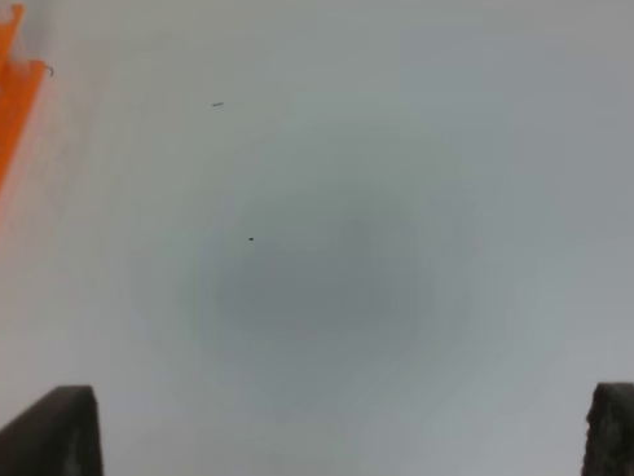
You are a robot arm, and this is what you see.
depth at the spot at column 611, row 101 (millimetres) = 538
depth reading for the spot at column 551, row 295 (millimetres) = 436
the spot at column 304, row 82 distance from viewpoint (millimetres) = 556
